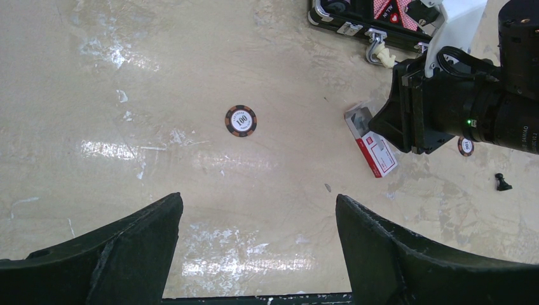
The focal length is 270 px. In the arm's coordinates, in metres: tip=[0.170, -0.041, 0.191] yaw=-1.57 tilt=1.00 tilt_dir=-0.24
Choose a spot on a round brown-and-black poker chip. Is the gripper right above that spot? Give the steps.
Round brown-and-black poker chip: at (240, 117)
Spot straight below the gripper: (210, 192)
Error right in the image ~ 0.033 m
Error up in the image ~ 0.091 m
Image right, in the arm's axes = (cos(yaw), sin(yaw)) = (cos(-1.57), sin(-1.57)) = (0.001, -1.000)
Image up, in the arm's axes = (-sin(yaw), cos(yaw)) = (1.000, 0.001)
Move = error right * image right + error up * image up = 0.033 * (0.001, -1.000) + 0.091 * (1.000, 0.001) = (0.091, -0.033) m
Target = tip + move = (0.170, -0.041) + (0.091, -0.033) = (0.261, -0.074) m
Length of the move = sqrt(0.091**2 + (-0.033)**2) = 0.097 m
Lined up (within 0.02 m)? 0.097 >= 0.02, so no
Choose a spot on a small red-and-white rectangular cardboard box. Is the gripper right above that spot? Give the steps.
Small red-and-white rectangular cardboard box: at (373, 144)
Spot straight below the gripper: (210, 192)
Error right in the image ~ 0.227 m
Error up in the image ~ 0.068 m
Image right, in the arm's axes = (cos(yaw), sin(yaw)) = (cos(-1.57), sin(-1.57)) = (0.001, -1.000)
Image up, in the arm's axes = (-sin(yaw), cos(yaw)) = (1.000, 0.001)
Move = error right * image right + error up * image up = 0.227 * (0.001, -1.000) + 0.068 * (1.000, 0.001) = (0.068, -0.227) m
Target = tip + move = (0.170, -0.041) + (0.068, -0.227) = (0.238, -0.268) m
Length of the move = sqrt(0.068**2 + (-0.227)**2) = 0.237 m
Lined up (within 0.02 m)? 0.237 >= 0.02, so no
